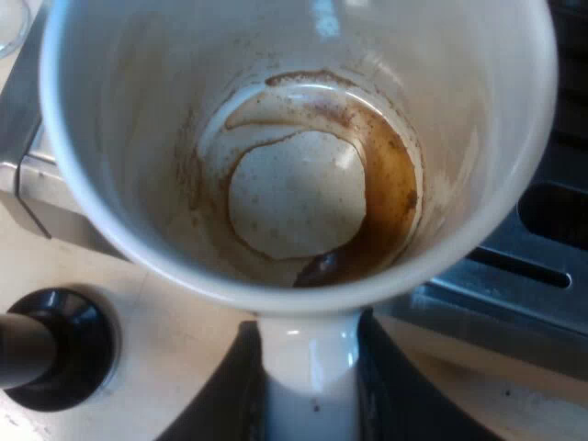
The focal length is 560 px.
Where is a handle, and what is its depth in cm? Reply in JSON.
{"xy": [309, 354], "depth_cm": 9.5}
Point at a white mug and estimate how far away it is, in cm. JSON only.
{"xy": [141, 73], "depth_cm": 12.4}
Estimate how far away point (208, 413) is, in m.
0.078
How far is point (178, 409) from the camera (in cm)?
24.1
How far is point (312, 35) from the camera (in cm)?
14.5
